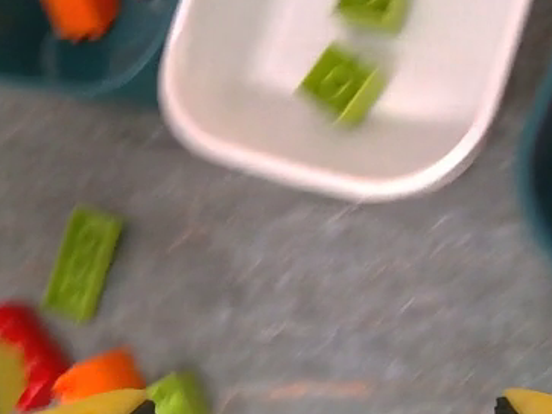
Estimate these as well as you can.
**Would lifting the small green brick near (75, 289) straight up in the picture leave it on the left side of the image?**
yes

**Which side edge of the frame is the orange lego near (111, 372) closest to: left or right?**
left

